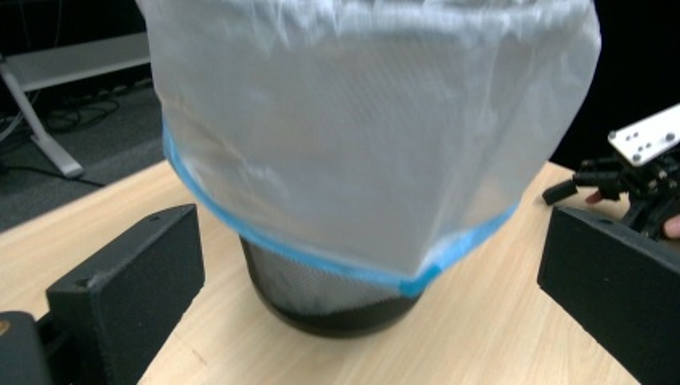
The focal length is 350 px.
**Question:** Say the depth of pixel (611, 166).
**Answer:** 0.414 metres

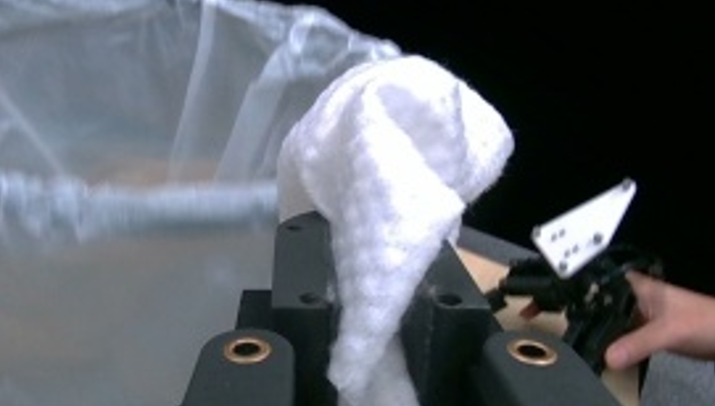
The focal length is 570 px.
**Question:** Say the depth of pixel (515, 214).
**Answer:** 1.346 metres

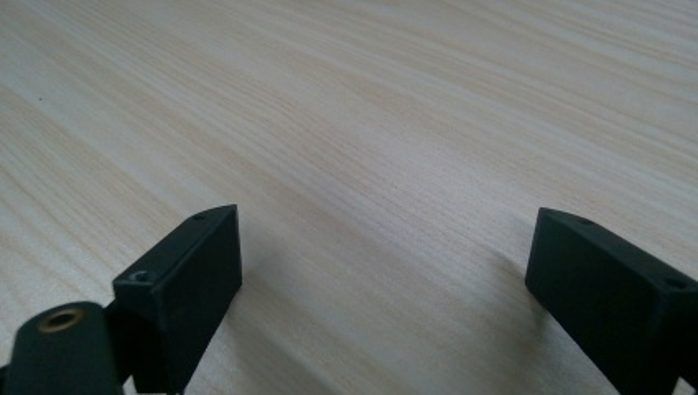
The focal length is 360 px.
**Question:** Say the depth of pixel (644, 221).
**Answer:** 0.114 metres

